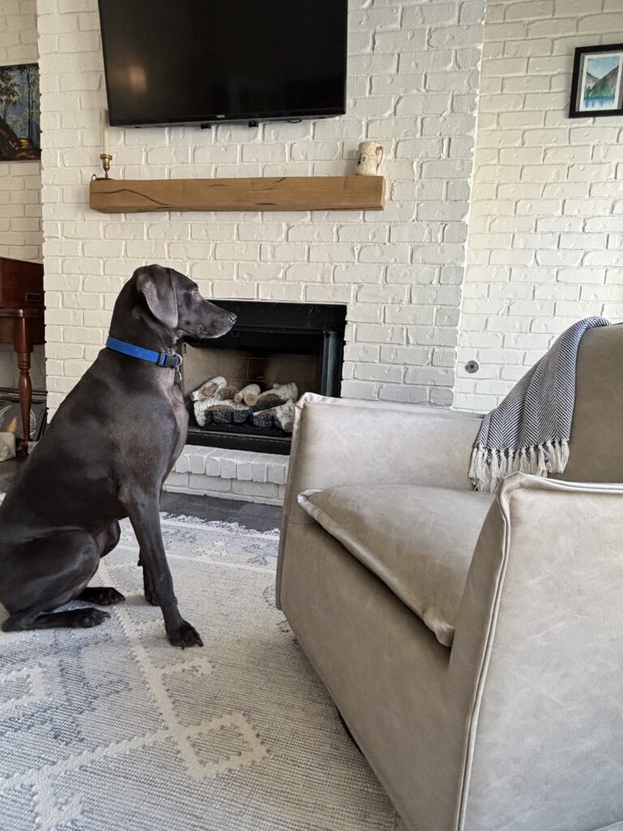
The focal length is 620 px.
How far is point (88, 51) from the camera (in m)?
3.083
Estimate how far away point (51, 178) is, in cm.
320.6
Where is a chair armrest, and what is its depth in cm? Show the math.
Position in the image: (375, 446)
Opposite edges: (290, 454), (474, 440)
Size in the image = sqrt((474 - 290)**2 + (454 - 440)**2) = 185 px
Physical size ~ 52.4 cm
Depth = focal length * physical size / size in the image = 620 * 52.4 / 185 = 175.6 cm
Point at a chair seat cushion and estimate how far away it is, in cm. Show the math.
Position in the image: (408, 541)
Opposite edges: (305, 491), (466, 578)
Size in the image = sqrt((466 - 305)**2 + (578 - 491)**2) = 183 px
Physical size ~ 41.9 cm
Depth = focal length * physical size / size in the image = 620 * 41.9 / 183 = 142.0 cm
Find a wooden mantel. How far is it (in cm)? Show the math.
Position in the image: (238, 194)
Opposite edges: (89, 196), (383, 191)
Size in the image = sqrt((383 - 89)**2 + (196 - 191)**2) = 294 px
Physical size ~ 138.8 cm
Depth = focal length * physical size / size in the image = 620 * 138.8 / 294 = 292.7 cm
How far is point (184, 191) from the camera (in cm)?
299.1
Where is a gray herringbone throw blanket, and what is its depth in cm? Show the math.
Position in the image: (532, 417)
Opposite edges: (486, 490), (594, 317)
Size in the image = sqrt((594 - 486)**2 + (490 - 317)**2) = 204 px
Physical size ~ 58.4 cm
Depth = focal length * physical size / size in the image = 620 * 58.4 / 204 = 177.5 cm
